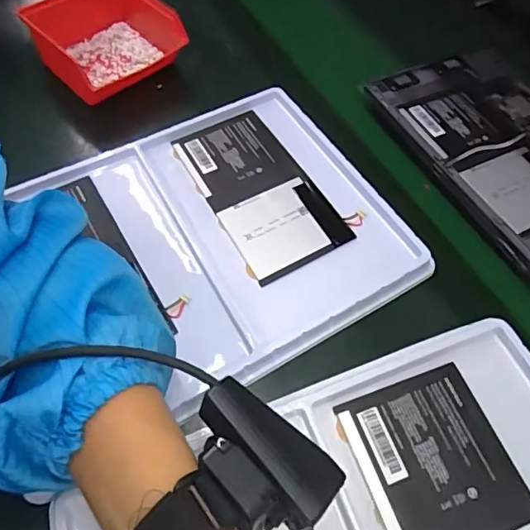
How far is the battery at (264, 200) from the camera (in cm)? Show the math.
Edge pixels: (220, 121), (306, 264)
Real span: about 14.8 cm
Span in the image = sqrt((306 - 220)^2 + (264 - 121)^2) = 167 px
Focal length: about 500 px
Distance = focal length * real span / span in the image = 500 * 14.8 / 167 = 44.3 cm
